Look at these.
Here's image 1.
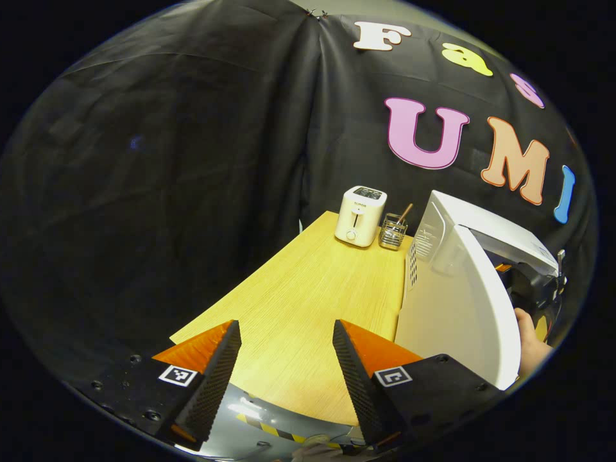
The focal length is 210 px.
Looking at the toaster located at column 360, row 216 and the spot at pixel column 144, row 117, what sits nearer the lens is the spot at pixel column 144, row 117.
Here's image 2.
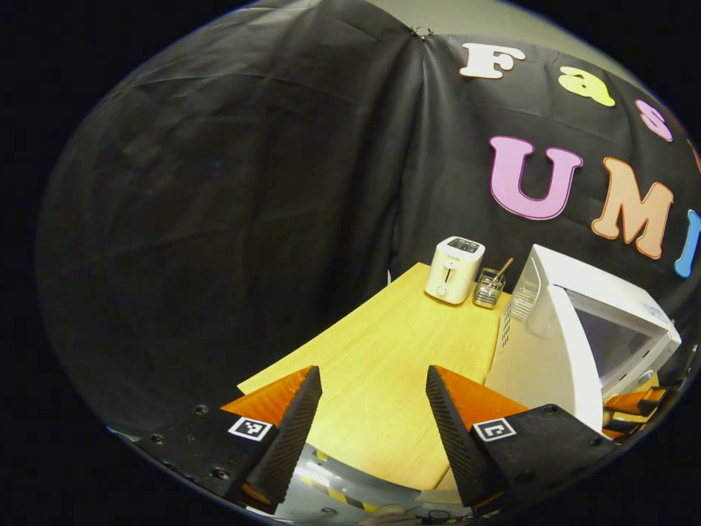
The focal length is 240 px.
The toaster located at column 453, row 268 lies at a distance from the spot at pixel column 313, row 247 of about 363 millimeters.
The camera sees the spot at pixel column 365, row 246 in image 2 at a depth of 871 millimeters.
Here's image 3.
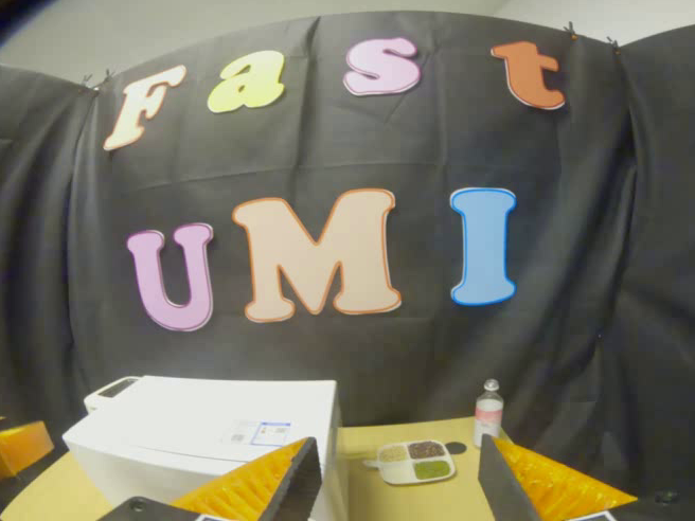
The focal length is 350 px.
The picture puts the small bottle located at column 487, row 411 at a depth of 590 millimeters.
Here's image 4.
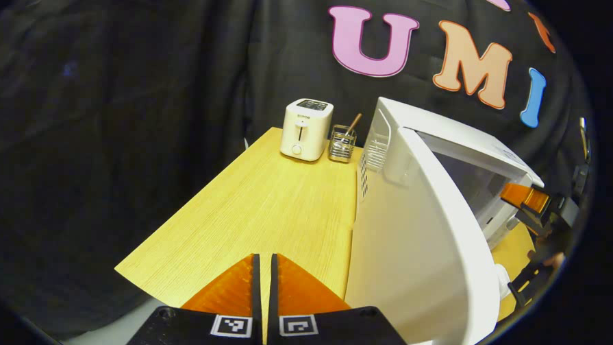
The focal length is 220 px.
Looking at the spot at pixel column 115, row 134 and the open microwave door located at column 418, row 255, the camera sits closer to the open microwave door located at column 418, row 255.
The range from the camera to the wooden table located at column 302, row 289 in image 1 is 409 millimeters.
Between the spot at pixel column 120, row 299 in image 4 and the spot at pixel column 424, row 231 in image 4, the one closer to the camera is the spot at pixel column 424, row 231 in image 4.
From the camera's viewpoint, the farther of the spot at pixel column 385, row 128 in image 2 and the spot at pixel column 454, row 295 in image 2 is the spot at pixel column 385, row 128 in image 2.
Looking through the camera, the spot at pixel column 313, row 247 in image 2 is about 598 millimeters away.
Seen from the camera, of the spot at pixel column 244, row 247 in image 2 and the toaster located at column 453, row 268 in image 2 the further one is the toaster located at column 453, row 268 in image 2.
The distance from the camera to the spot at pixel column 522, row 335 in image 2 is 263 millimeters.
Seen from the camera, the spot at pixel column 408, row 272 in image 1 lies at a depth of 454 millimeters.
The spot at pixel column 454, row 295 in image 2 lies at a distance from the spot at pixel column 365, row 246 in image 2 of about 416 millimeters.
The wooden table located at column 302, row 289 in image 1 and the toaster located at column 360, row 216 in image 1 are 279 millimeters apart.
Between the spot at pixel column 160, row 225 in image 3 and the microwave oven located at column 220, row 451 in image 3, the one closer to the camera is the microwave oven located at column 220, row 451 in image 3.
